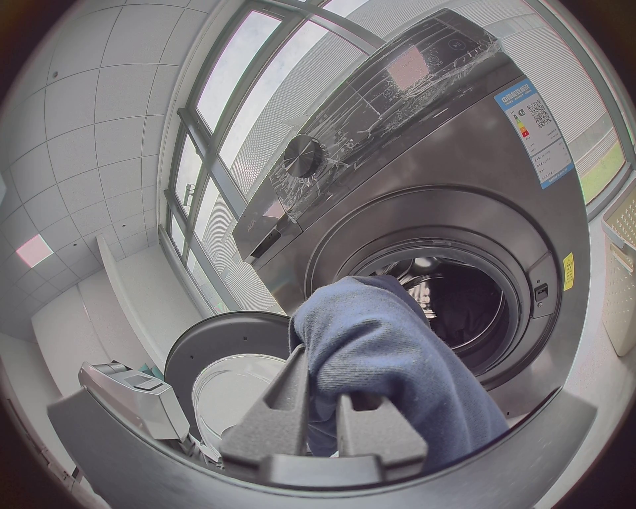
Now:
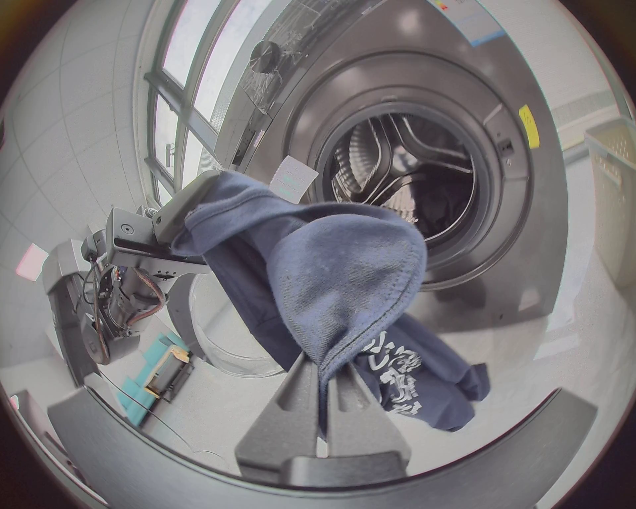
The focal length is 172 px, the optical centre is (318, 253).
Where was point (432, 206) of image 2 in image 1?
[452, 315]
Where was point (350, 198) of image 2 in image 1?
hidden
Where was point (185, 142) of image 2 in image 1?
[204, 187]
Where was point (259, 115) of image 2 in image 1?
[289, 222]
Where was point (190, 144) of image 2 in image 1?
[208, 190]
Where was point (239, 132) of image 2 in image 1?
[263, 230]
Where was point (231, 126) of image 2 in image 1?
[254, 220]
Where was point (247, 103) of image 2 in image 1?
[275, 204]
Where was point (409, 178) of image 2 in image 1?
[429, 276]
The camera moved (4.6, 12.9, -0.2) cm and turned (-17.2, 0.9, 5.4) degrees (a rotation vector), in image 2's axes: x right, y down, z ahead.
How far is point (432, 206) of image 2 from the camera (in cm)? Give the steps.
Same point in image 1: (452, 315)
Lens distortion: too large to triangulate
Depth by eye ≈ 37.1 cm
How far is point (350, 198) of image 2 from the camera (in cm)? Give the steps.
Same point in image 1: hidden, so can't triangulate
Depth by eye ≈ 64.3 cm
